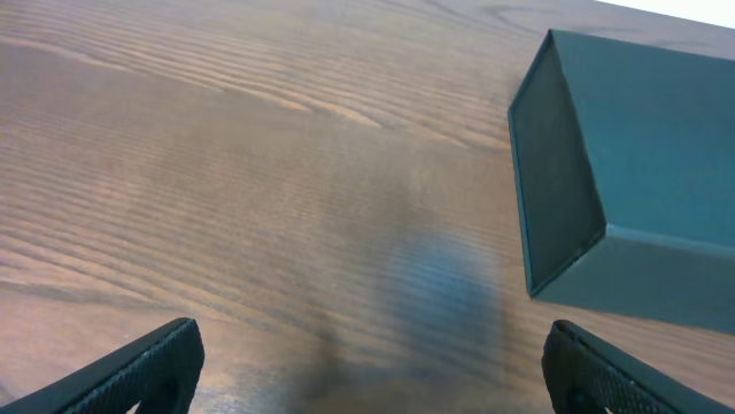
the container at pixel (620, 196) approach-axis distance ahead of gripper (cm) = 9.7
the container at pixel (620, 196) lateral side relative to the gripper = right
